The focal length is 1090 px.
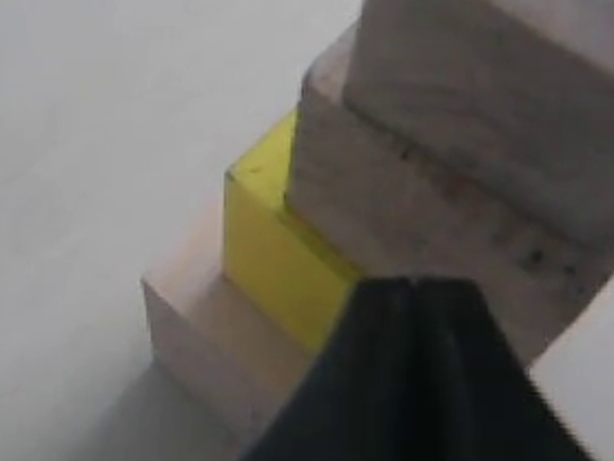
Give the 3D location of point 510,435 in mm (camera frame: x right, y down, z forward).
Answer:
(16, 16, 86)

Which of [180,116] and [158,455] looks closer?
[158,455]

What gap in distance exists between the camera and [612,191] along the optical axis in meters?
0.125

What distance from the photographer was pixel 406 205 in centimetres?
15.7

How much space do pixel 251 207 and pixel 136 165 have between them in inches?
5.98

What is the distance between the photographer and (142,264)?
0.333m

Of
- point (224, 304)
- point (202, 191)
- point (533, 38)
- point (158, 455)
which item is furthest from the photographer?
point (202, 191)

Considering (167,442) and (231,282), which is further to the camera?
(167,442)

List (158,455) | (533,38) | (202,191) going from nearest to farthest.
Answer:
1. (533,38)
2. (158,455)
3. (202,191)

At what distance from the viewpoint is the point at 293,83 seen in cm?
35.7

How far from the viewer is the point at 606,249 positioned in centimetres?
14.2

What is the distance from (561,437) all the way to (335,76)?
7.6 cm

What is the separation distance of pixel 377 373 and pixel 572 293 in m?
0.058

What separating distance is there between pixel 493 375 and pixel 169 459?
23.2 cm

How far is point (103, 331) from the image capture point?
0.326 m

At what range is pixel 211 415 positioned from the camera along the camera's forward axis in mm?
319

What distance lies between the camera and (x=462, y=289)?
4.48 inches

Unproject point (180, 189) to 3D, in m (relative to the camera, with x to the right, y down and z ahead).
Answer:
(-0.039, -0.013, 0.342)

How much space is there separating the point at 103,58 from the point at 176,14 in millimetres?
28

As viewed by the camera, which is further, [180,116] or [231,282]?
[180,116]

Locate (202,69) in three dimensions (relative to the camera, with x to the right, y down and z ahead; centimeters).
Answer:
(-3.4, -5.2, 35.6)

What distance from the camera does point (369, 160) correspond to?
0.155 metres

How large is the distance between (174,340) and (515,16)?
182mm
